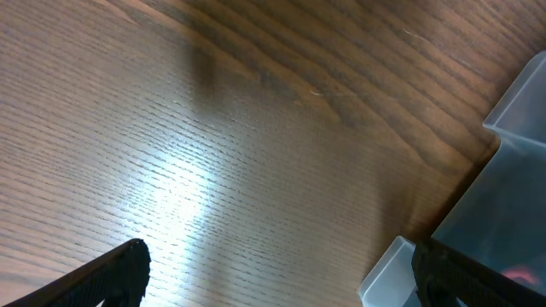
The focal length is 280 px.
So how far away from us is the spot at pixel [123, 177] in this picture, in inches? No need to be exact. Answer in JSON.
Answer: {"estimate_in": 7}
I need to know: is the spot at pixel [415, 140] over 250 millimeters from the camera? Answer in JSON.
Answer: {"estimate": false}
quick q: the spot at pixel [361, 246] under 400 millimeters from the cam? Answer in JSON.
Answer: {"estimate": true}
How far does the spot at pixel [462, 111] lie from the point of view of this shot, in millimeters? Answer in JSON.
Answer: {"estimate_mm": 199}
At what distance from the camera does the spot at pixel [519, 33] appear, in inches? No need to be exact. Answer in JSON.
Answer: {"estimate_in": 7}
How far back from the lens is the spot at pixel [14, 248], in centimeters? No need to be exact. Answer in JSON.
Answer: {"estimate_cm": 18}
